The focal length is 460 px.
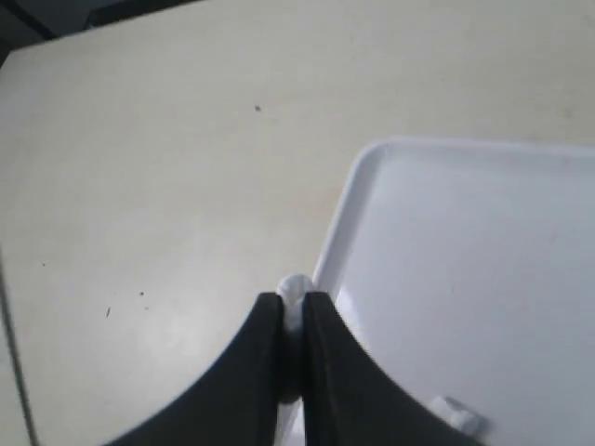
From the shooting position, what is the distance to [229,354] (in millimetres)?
85

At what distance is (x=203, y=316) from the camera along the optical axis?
14.87 inches

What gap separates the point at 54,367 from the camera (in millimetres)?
445

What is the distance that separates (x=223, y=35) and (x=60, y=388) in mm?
409

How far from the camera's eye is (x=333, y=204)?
1.178 ft

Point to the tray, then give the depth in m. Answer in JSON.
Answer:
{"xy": [465, 242], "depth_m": 0.292}

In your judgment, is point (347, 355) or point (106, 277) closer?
point (347, 355)

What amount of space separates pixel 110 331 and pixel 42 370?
93mm

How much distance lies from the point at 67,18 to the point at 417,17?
4.358 feet

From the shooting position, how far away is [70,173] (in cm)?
58.5

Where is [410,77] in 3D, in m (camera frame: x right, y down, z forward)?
(0.094, -0.103, 0.375)

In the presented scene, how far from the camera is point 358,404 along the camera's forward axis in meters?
0.069

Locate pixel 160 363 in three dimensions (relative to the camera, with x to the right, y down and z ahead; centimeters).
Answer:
(-11.1, 13.2, 37.9)

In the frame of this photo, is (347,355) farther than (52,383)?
No

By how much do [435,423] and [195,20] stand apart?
606 millimetres

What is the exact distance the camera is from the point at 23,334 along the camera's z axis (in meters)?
0.493

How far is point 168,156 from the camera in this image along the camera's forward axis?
0.495 metres

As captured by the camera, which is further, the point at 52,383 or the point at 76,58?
the point at 76,58
